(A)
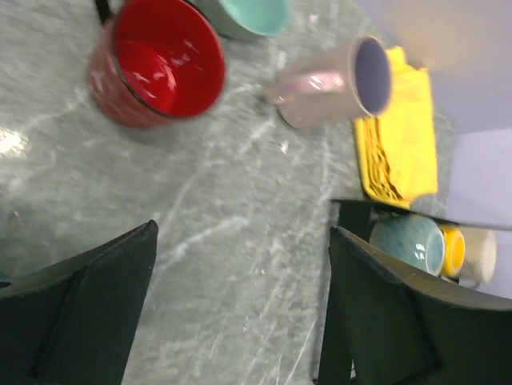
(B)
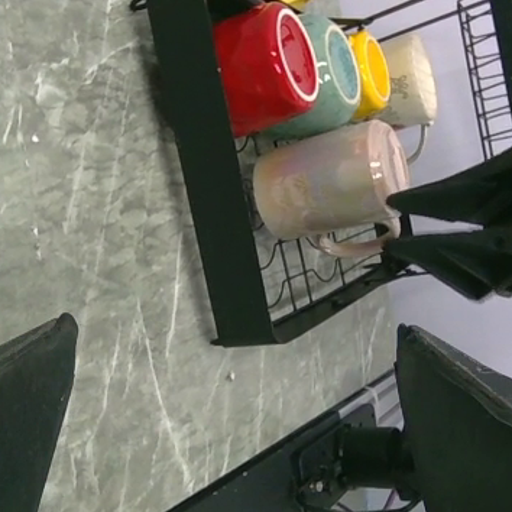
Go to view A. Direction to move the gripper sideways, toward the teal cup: right.
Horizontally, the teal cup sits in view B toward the right.
